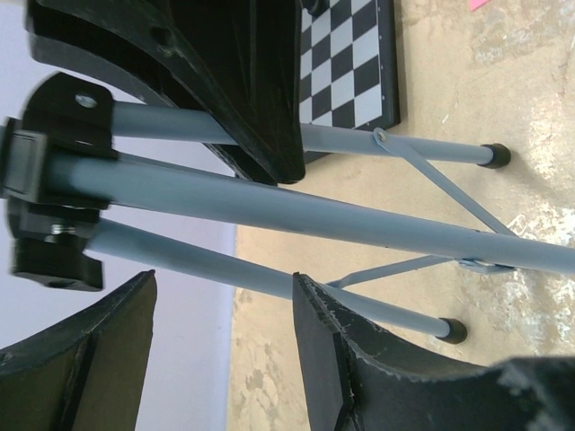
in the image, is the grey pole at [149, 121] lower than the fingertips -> no
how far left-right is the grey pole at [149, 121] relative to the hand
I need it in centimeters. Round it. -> left: 3 cm
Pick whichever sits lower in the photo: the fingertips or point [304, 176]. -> the fingertips
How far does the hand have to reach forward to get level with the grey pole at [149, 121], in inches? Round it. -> 2 in
